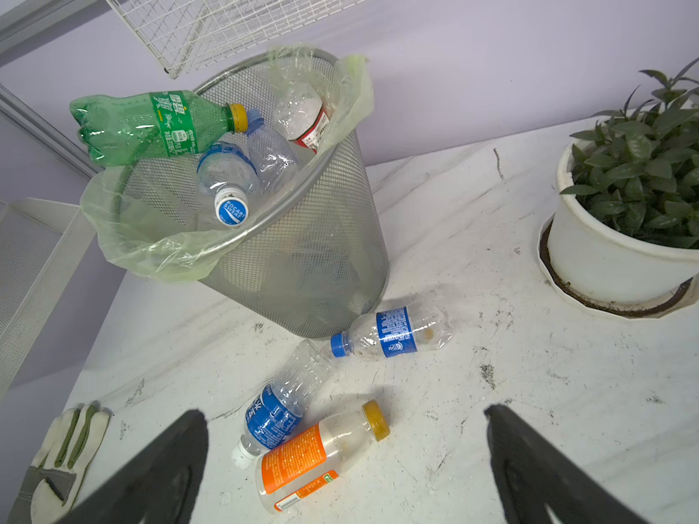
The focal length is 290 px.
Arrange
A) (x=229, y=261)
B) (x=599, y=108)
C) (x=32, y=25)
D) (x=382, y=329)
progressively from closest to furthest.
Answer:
(x=229, y=261) < (x=382, y=329) < (x=32, y=25) < (x=599, y=108)

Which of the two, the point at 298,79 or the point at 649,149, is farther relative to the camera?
the point at 298,79

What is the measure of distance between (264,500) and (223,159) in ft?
1.149

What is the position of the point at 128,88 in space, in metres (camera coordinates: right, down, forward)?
(-0.401, -0.294, 0.514)

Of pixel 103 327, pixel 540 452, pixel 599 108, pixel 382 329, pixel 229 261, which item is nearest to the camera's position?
pixel 540 452

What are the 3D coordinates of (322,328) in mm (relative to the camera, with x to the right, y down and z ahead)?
(-38, 85, 410)

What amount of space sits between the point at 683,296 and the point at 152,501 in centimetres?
50.4

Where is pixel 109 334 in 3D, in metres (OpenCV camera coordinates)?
(-0.509, 0.144, 0.615)

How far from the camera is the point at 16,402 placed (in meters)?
0.517

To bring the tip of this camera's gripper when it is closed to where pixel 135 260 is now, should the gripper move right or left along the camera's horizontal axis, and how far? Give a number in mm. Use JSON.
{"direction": "left", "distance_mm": 156}

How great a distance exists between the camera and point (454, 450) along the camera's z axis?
34.8 cm

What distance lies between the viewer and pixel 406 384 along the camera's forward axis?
396mm

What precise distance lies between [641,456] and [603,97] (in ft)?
1.613

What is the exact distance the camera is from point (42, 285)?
45.9 cm

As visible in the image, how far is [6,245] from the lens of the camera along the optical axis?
19.79 inches

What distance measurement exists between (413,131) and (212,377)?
547 mm

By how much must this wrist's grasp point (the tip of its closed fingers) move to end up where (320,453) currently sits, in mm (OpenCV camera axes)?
(-29, 151, 236)

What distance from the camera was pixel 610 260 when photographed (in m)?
0.298

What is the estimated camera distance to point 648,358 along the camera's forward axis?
1.093 ft

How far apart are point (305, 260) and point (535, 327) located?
1.005ft

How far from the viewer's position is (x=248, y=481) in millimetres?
401

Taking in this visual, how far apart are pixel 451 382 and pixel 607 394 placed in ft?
0.524

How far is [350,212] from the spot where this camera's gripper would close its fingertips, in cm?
21.6

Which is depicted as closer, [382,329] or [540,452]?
[540,452]

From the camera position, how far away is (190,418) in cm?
8.8

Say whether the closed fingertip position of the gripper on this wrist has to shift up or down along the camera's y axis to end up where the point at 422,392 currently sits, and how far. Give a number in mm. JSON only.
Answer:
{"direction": "down", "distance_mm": 109}
